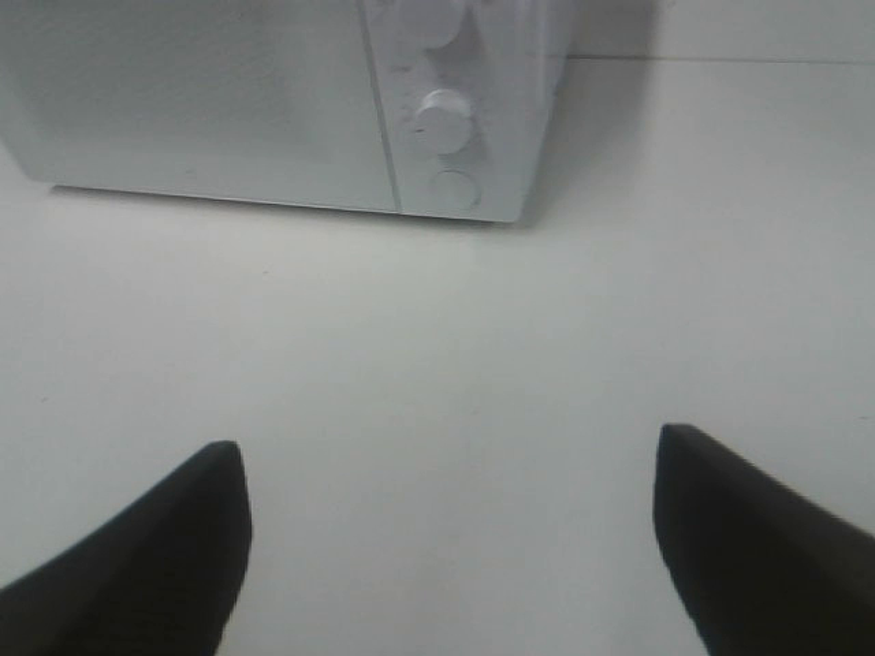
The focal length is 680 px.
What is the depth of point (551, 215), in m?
0.511
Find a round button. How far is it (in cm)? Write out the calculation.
Pixel: (445, 116)
Edge pixels: (442, 89), (442, 153)
Apparent size = 153 - 89 = 64 px
Physical size ≈ 3.9 cm
Distance from the camera = focal length * physical size / apparent size = 680 * 3.9 / 64 = 41.4 cm
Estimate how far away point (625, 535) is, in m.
0.356
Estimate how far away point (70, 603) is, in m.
0.067
